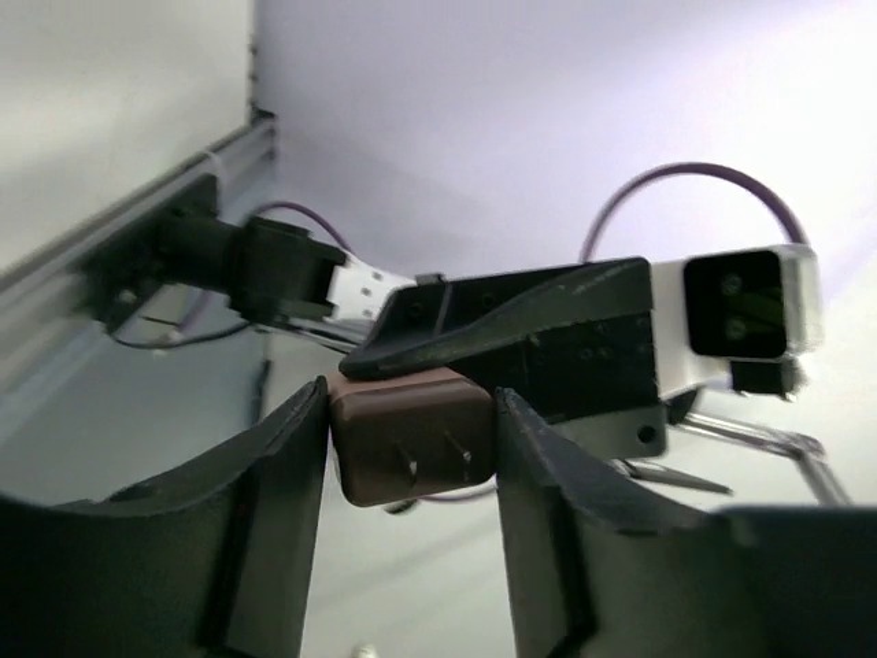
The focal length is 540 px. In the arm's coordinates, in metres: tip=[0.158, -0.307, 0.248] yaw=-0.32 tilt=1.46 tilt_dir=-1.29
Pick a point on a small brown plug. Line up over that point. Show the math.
Small brown plug: pixel (413, 437)
Where the gripper would land: (380, 389)
Gap right in the image ≈ -0.001 m
Gap up in the image ≈ 0.024 m, after correcting for the viewing angle (in raw pixels, the point is below the landing spot)
Image right, in the arm's axes = (cos(yaw), sin(yaw)) = (cos(-0.32), sin(-0.32)) = (0.949, -0.315)
Image up, in the arm's axes = (-sin(yaw), cos(yaw)) = (0.315, 0.949)
Move = gap right × image right + gap up × image up = -0.001 × (0.949, -0.315) + 0.024 × (0.315, 0.949) = (0.007, 0.023) m
Target = tip + move = (0.158, -0.307) + (0.007, 0.023) = (0.165, -0.284) m
Distance to move = √(0.007² + 0.023²) = 0.024 m
Lined up to begin with (within 0.02 m)? 0.024 ≥ 0.02, so no
